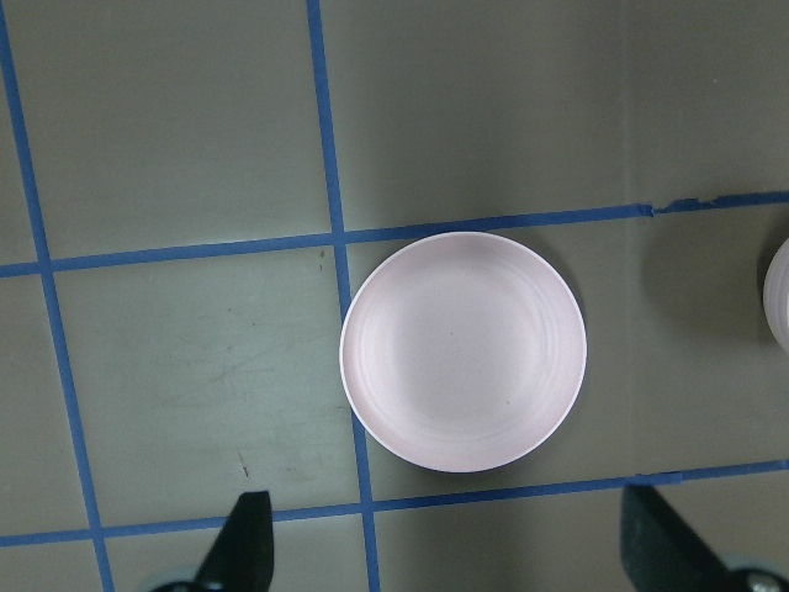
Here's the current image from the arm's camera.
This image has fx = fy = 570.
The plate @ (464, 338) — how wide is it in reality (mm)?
199

